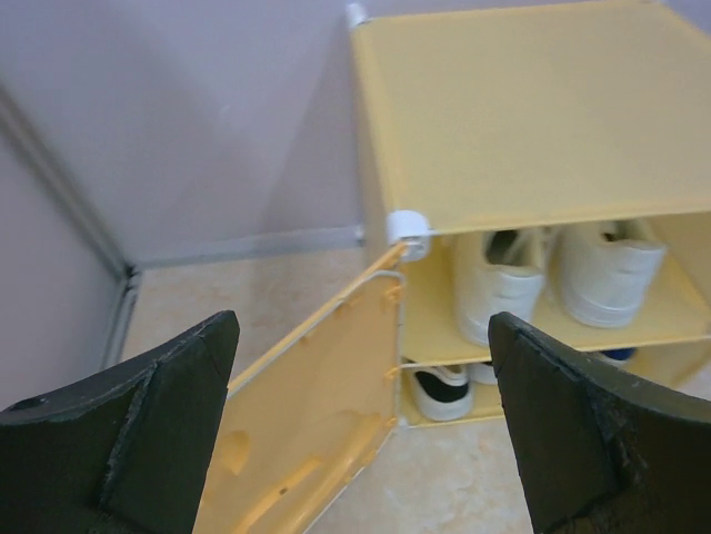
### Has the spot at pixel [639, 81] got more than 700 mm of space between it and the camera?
no

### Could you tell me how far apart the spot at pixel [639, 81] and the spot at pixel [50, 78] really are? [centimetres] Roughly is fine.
Just about 64 cm.

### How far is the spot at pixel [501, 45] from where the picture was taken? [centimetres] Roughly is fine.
Maybe 45 cm.

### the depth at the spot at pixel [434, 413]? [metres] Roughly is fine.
Around 0.53 m.

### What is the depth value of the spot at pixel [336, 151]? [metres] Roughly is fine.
0.64 m from the camera.

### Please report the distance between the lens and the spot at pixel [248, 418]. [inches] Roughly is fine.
Maybe 10 in.

